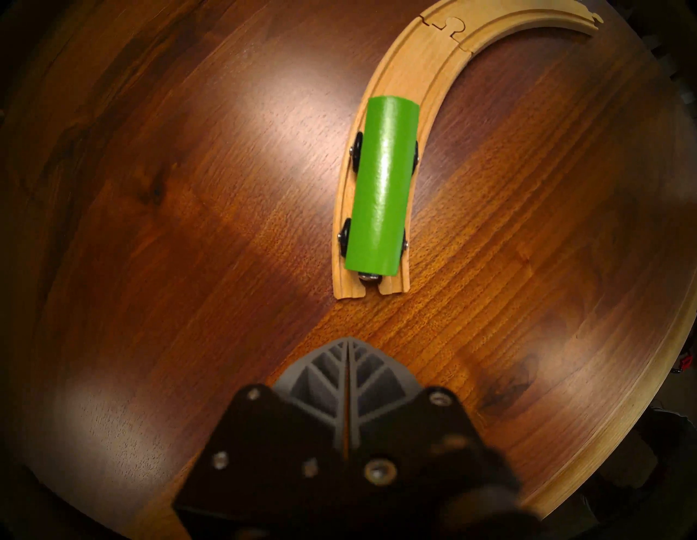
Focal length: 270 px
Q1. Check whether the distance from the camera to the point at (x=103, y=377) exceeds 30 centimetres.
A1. No

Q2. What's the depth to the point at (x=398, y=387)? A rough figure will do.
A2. 8 centimetres

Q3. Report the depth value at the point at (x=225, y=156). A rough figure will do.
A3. 15 centimetres

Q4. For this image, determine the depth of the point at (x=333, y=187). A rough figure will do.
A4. 15 centimetres

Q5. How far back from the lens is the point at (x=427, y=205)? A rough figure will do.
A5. 15 centimetres

